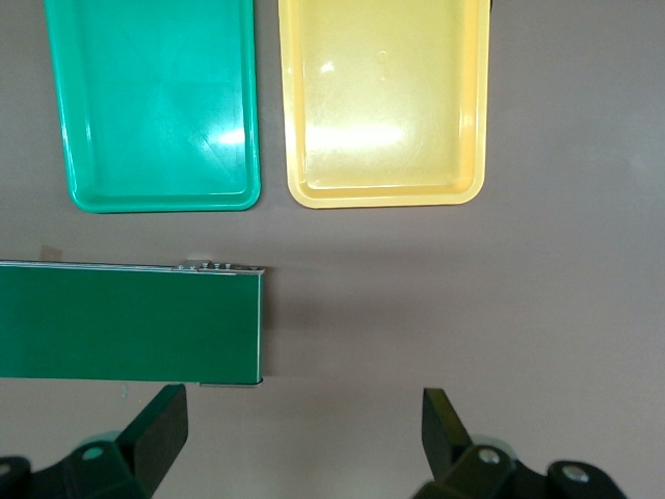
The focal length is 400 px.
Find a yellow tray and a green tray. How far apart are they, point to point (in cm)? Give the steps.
Yellow tray: at (384, 77), depth ~ 53.8 cm
Green tray: at (156, 75), depth ~ 52.7 cm
Gap in the image plane ~ 30.3 cm
Depth gap = 53.8 - 52.7 = 1.1 cm
Straight-line distance = sqrt(gap in the image plane**2 + depth gap**2) = sqrt(30.3**2 + 1.1**2) = 30.3 cm
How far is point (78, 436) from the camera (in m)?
0.608
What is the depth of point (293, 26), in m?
0.511
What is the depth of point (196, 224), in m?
0.562
